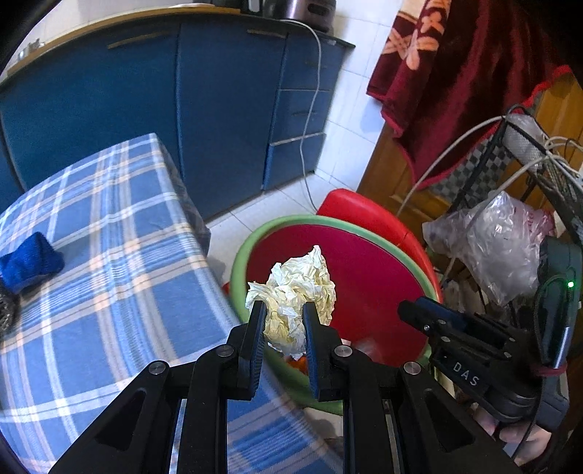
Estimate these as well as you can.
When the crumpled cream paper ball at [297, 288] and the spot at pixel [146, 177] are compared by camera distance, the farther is the spot at pixel [146, 177].
